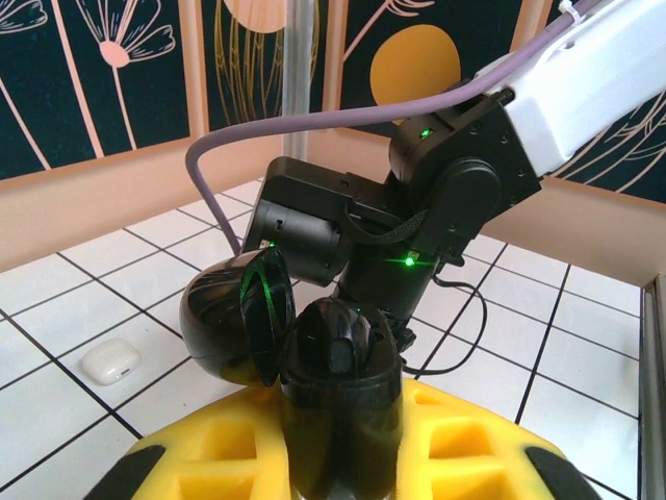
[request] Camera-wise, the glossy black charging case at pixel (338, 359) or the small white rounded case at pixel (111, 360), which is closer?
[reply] The glossy black charging case is nearer.
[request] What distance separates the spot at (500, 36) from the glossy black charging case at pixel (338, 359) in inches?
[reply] Straight line: 29.3 inches.
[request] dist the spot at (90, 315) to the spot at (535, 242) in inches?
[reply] Around 27.8 inches.
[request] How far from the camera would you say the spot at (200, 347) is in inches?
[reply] Estimated at 3.0 inches.
